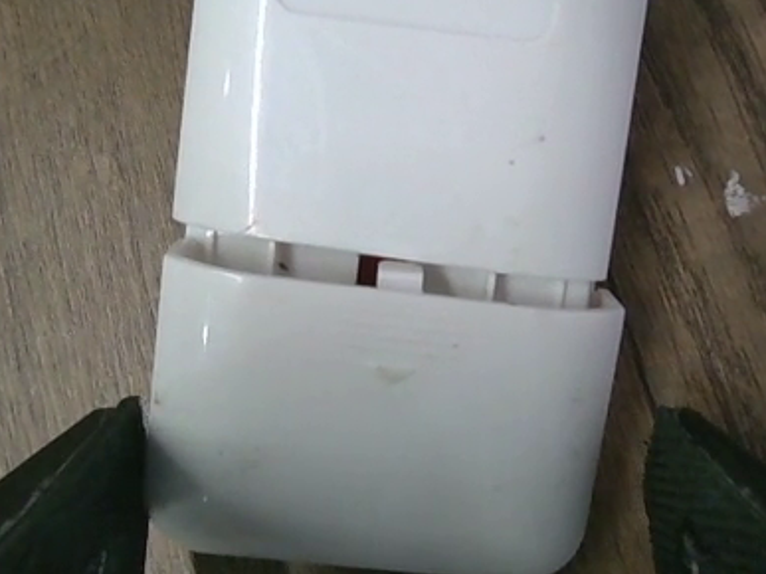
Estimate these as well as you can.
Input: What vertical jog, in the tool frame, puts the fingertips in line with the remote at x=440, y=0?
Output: 5.3 cm up
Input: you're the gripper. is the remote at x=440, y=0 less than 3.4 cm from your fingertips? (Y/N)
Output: N
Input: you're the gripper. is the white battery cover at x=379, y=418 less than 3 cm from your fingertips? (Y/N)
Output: Y
